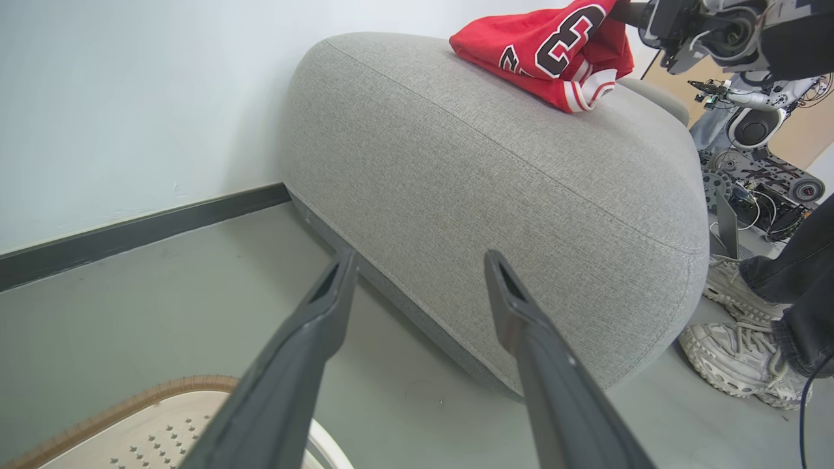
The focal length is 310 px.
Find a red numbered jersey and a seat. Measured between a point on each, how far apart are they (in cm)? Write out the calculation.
Red numbered jersey: pixel (541, 51), depth: about 32.7 cm
Seat: pixel (488, 163), depth: about 29.8 cm
Offset across the image: about 14.4 cm
Depth offset = 32.7 - 29.8 = 2.9 cm
Total distance = sqrt(offset across the image^2 + depth offset^2) = sqrt(14.4^2 + 2.9^2) = 14.7 cm
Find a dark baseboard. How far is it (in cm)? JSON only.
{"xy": [129, 232], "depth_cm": 42.5}
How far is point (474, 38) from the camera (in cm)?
36.8
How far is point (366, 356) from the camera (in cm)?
44.4
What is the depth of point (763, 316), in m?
0.751
